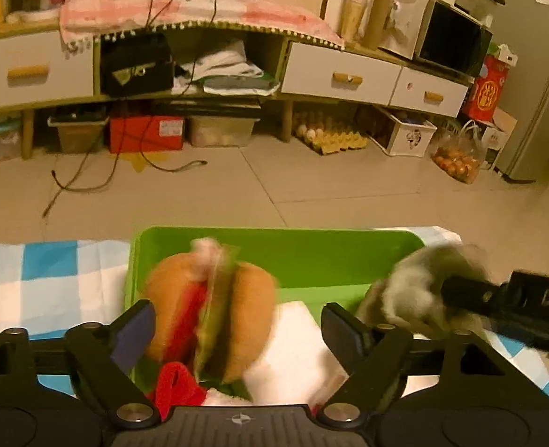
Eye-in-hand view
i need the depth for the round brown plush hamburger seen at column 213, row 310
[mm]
160 millimeters
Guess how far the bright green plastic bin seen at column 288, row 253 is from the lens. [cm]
28.6 centimeters
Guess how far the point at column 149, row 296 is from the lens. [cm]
16.4 centimeters
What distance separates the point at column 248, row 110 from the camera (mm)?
1039 millimeters
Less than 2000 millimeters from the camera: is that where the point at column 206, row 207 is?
Yes
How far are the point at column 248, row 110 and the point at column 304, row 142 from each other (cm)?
29.3 centimeters
